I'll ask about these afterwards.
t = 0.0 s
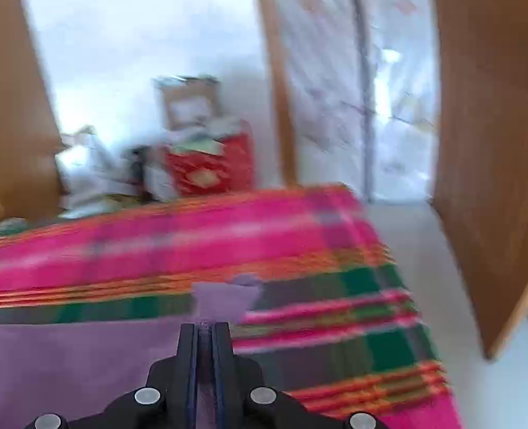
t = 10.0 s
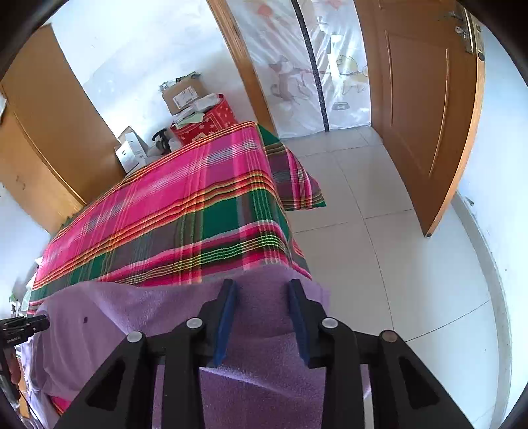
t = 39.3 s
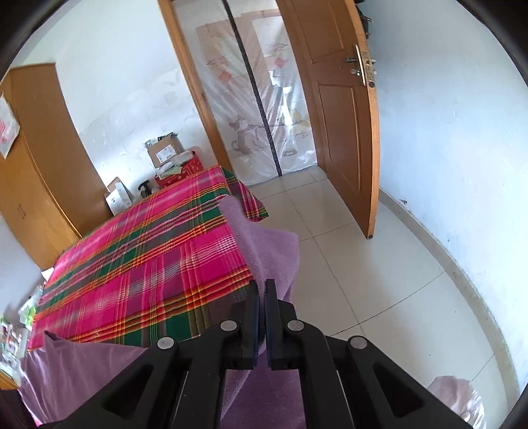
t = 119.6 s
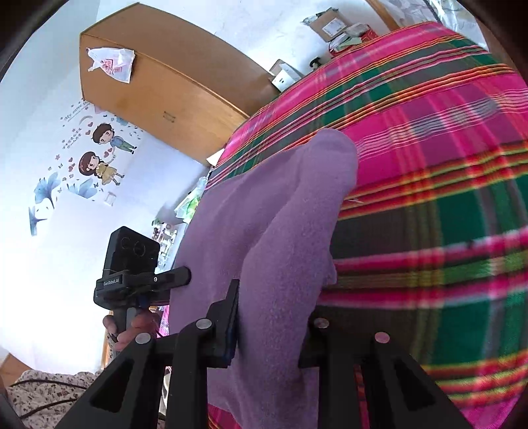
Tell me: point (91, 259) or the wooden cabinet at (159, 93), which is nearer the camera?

The wooden cabinet at (159, 93)

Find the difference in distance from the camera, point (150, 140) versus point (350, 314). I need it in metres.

About 1.314 m

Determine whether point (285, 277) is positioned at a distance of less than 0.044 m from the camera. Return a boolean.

False

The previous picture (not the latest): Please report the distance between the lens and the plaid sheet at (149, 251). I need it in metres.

About 0.331 m

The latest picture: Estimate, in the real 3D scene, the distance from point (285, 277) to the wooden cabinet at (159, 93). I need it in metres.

About 1.424 m

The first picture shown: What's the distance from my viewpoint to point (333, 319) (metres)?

About 0.242 m

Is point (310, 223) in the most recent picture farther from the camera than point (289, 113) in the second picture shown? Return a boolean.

False

